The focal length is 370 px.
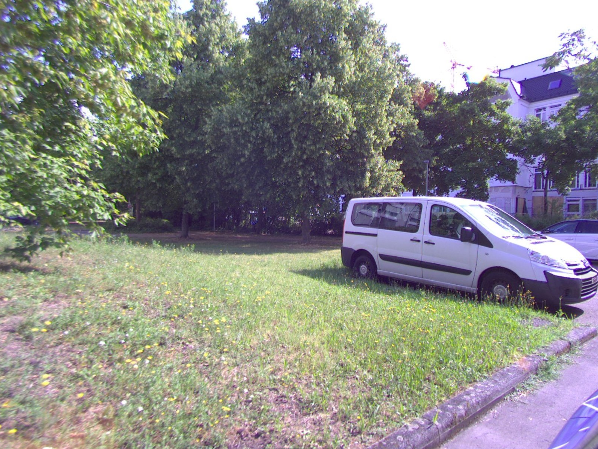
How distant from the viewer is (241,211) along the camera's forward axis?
116 ft

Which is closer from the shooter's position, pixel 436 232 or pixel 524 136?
pixel 436 232

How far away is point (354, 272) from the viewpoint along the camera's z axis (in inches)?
333

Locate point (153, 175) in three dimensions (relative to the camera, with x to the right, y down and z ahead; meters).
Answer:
(-7.18, -2.31, 18.26)

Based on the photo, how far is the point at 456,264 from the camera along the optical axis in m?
6.55

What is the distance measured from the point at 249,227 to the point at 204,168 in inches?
479

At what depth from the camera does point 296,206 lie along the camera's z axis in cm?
1623

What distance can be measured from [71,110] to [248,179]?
1324cm

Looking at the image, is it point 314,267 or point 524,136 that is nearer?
point 314,267

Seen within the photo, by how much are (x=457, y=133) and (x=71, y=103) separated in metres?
22.3

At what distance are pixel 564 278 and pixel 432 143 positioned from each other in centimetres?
2035

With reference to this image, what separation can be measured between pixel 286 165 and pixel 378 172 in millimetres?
3783

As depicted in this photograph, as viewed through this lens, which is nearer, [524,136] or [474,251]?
[474,251]

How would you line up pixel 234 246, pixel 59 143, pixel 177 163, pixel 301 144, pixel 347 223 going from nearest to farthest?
pixel 59 143
pixel 347 223
pixel 301 144
pixel 234 246
pixel 177 163

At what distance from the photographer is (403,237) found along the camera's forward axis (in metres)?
7.42

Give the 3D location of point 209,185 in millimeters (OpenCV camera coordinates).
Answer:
(-4294, -1816, 17811)

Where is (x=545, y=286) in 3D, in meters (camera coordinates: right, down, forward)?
(3.64, 0.88, 5.51)

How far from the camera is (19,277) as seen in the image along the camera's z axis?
4423 mm

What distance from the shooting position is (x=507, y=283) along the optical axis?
5953 millimetres

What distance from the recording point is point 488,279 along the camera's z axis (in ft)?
20.3

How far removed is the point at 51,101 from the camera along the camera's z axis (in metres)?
3.20

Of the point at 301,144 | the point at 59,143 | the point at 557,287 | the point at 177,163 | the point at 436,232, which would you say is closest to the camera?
the point at 557,287

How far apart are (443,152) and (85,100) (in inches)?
898
